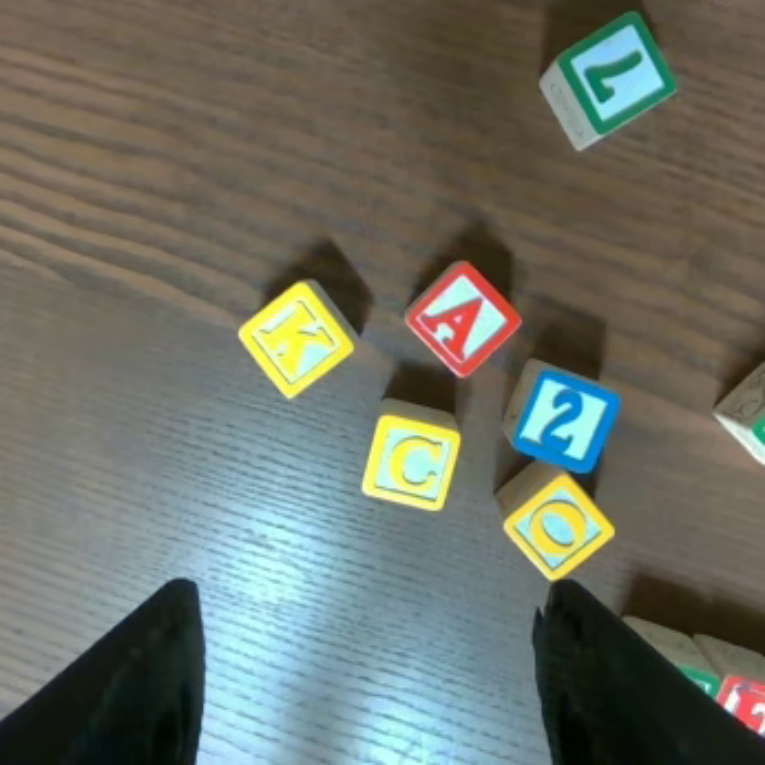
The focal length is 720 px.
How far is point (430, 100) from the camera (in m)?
0.26
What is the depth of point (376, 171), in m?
0.27
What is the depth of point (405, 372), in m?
0.28
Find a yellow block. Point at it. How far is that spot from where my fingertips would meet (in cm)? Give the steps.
Where the fingertips would meet: at (356, 621), depth ≈ 9.5 cm
Yellow block: at (558, 525), depth ≈ 25.3 cm
Forward = object depth - fingertip depth = 25.3 - 9.5 = 15.8 cm
Right of the fingertips ≈ 6.9 cm
Down from the fingertips ≈ 2.2 cm
Total distance = √(forward² + right² + down²) = √(15.8² + 6.9² + 2.2²) = 17.4 cm
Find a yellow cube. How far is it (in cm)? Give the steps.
Pixel: (297, 337)
Opposite edges: (259, 366), (335, 309)
Span in the image = √((335 - 259)² + (366 - 309)²) = 95 px
Real span ≈ 3.3 cm
Distance from the camera = focal length × real span / span in the image = 720 × 3.3 / 95 = 25.0 cm
